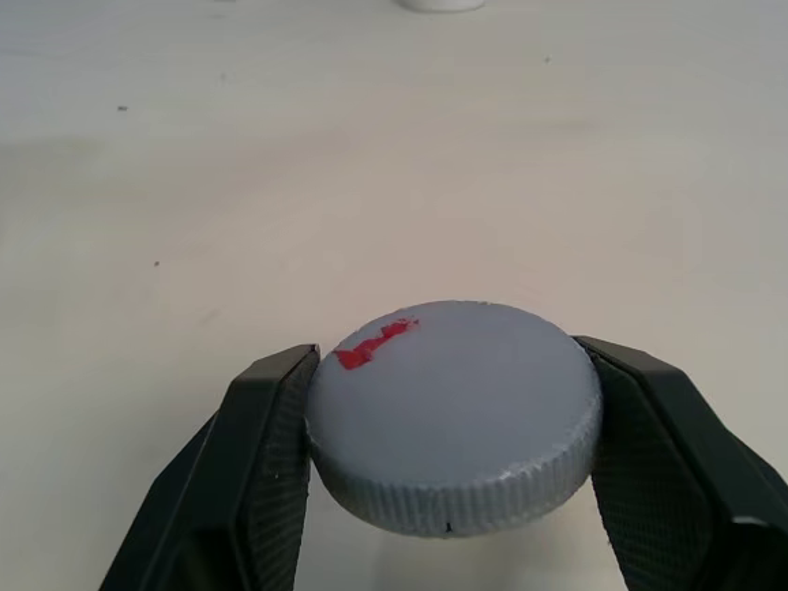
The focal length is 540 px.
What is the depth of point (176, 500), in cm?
6.2
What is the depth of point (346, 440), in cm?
7.6
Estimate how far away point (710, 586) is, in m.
0.061
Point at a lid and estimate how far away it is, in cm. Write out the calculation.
Position in the image: (453, 413)
Edge pixels: (306, 419), (601, 419)
Span in pixels = 601 - 306 = 295 px
Real span ~ 4.4 cm
Depth = focal length * real span / span in pixels = 540 * 4.4 / 295 = 8.1 cm
